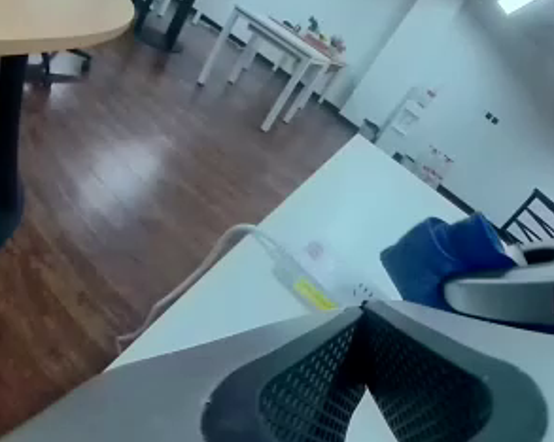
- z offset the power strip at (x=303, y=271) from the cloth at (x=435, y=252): 0.07 metres
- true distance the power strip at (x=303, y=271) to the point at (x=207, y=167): 1.48 metres
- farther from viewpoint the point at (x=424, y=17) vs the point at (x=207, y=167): the point at (x=424, y=17)
